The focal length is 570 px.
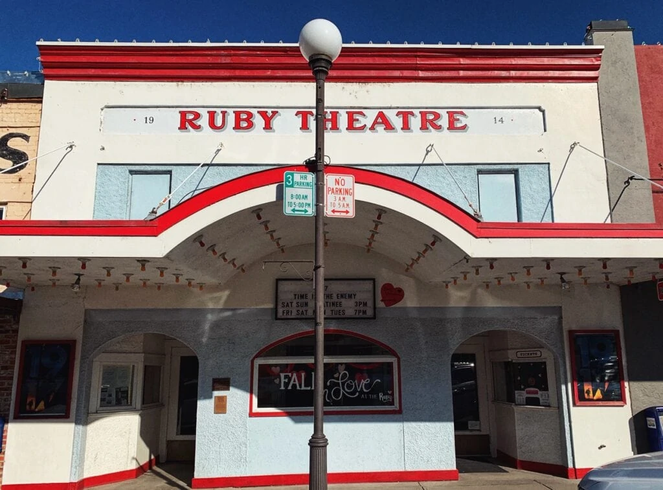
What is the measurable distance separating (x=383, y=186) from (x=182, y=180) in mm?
4349

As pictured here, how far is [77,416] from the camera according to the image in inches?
401

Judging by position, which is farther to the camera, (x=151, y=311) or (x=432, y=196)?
(x=151, y=311)

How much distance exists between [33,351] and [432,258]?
729cm

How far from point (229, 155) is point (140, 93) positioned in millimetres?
2223

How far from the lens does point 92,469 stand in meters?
10.5

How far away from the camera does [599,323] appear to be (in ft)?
35.3

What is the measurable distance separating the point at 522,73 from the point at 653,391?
657 cm

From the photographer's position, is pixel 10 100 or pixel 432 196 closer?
pixel 432 196

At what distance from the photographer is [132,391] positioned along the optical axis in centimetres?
1165

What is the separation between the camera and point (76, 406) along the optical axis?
10227 mm

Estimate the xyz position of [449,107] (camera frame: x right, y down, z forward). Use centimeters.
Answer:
(233, -272, 1138)

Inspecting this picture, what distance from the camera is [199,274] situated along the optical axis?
9906 millimetres

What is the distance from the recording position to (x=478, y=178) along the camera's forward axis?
36.5 ft

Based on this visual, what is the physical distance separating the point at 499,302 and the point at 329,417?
383 centimetres

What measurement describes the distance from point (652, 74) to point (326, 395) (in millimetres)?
9226

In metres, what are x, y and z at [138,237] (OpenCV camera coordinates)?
(-2.80, -0.10, 8.31)

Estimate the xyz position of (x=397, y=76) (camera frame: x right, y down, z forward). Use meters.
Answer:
(1.32, -3.37, 11.45)

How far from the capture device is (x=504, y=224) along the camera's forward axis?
28.3ft

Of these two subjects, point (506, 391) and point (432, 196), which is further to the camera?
point (506, 391)

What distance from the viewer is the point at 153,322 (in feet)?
34.9
